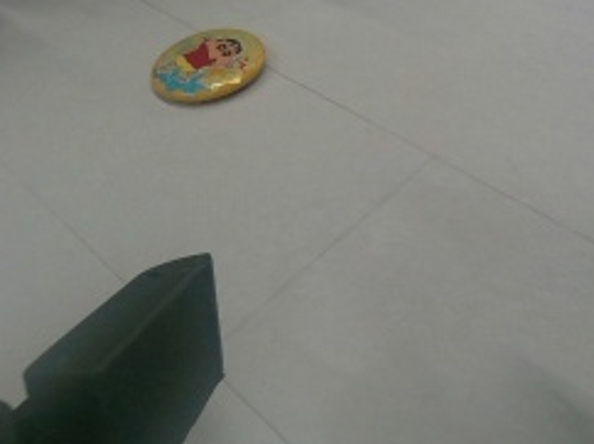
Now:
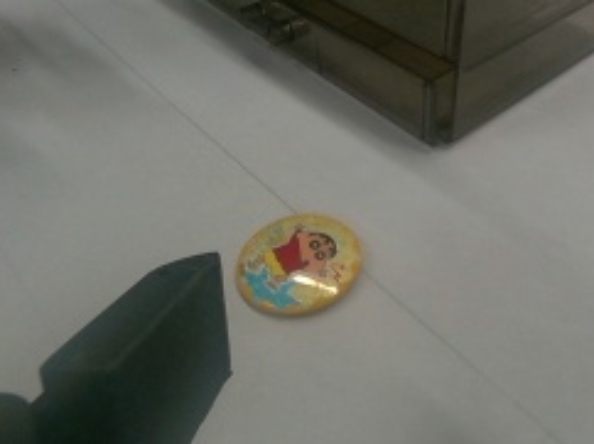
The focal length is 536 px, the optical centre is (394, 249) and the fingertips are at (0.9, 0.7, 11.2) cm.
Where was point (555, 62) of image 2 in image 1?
out of view
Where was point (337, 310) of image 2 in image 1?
[244, 95]
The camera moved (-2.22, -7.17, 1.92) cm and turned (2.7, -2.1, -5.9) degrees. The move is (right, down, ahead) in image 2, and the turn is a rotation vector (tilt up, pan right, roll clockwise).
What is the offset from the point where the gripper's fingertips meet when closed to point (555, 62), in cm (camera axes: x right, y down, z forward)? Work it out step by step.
In image 1: out of view, so can't triangulate
Estimated depth ≈ 25.7 cm
Right of the camera = (x - centre x) · depth / focal length = (555 - 394) · 25.7 / 536 = 7.7 cm
Down from the camera = (y - centre y) · depth / focal length = (62 - 249) · 25.7 / 536 = -9.0 cm
From the fingertips = (right, down, depth) - fingertips = (7.7, -9.0, 25.7) - (0.9, 0.7, 11.2) = (6.8, -9.7, 14.5) cm
Between the fingers? no
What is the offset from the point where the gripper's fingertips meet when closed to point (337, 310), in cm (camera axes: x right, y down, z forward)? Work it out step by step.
In image 1: (244, 95)
Lens distortion: small
Corrected for the turn = (244, 95) rotated by (-2.7, 2.1, 5.9) degrees = (282, 110)
Disparity in y = 110 - 310 = -200 px
Pixels from centre = 110 - 249 = -139 px
Depth = (focal length · move down - pixels from centre · move ahead) / disparity = (536 · (-7.17) - (-139) · 1.92) / (-200) = (-3843.12 - (-266.88)) / (-200) = -3576.24 / (-200) = 17.9 cm
Right of the camera = (x - centre x) · depth / focal length = (337 - 394) · 17.9 / 536 = -1.9 cm
Down from the camera = (y - centre y) · depth / focal length = (310 - 249) · 17.9 / 536 = 2.0 cm
From the fingertips = (right, down, depth) - fingertips = (-1.9, 2.0, 17.9) - (0.9, 0.7, 11.2) = (-2.8, 1.3, 6.7) cm
Between the fingers? no
